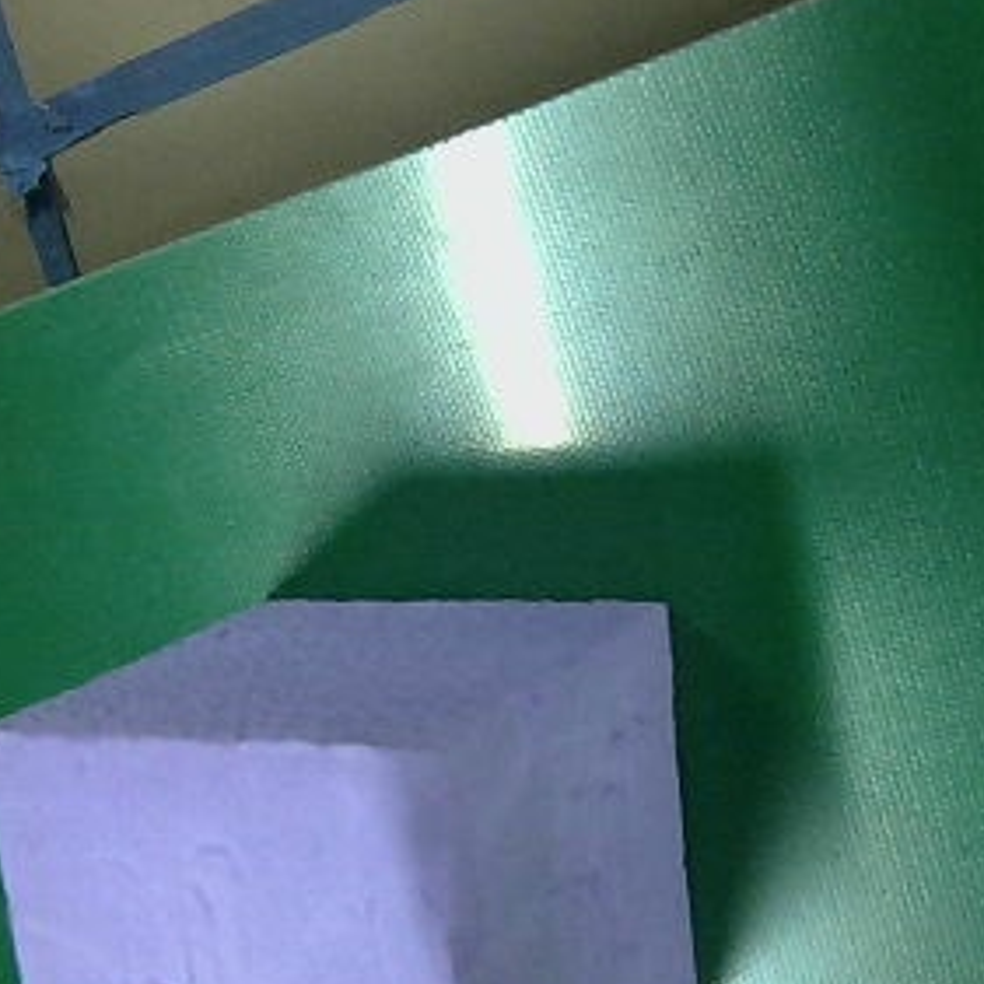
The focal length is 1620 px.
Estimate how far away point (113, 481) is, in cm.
24.2
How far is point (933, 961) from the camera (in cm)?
20.7
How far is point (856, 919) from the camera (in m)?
0.210
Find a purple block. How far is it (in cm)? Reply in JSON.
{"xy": [372, 943], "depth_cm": 17.2}
